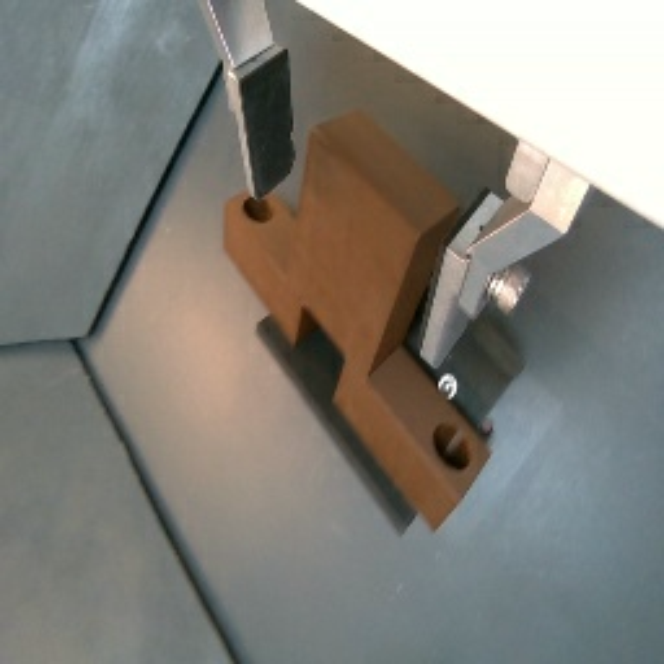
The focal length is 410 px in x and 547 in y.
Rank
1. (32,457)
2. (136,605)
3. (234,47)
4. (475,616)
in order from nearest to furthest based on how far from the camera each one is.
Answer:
(234,47) < (475,616) < (136,605) < (32,457)

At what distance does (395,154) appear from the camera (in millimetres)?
173

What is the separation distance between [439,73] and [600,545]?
0.205 m

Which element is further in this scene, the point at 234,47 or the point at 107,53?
the point at 107,53

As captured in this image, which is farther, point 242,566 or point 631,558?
point 242,566

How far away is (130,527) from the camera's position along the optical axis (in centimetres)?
30.1

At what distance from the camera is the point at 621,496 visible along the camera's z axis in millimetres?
195

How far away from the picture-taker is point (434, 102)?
0.243 metres

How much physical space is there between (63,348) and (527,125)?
0.397 meters

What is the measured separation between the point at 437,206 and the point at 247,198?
0.425 ft

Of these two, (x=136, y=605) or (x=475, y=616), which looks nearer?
(x=475, y=616)

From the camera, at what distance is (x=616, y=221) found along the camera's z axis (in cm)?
20.1

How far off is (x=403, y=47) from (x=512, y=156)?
0.176m

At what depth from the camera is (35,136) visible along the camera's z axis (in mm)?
299

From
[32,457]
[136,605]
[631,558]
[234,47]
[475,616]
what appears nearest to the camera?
[234,47]

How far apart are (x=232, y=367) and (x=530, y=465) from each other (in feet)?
0.645

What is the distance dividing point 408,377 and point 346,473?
0.074 m

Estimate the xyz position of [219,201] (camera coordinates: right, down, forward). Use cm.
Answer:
(-8.0, -7.4, 30.7)

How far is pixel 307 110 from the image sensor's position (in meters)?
0.279

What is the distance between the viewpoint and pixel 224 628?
0.284 m

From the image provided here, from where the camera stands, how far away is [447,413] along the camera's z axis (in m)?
0.203

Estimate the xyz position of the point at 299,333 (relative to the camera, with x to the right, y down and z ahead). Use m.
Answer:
(-0.015, 0.001, 0.235)

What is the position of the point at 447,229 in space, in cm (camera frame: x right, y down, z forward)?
(5.2, -3.2, 17.0)
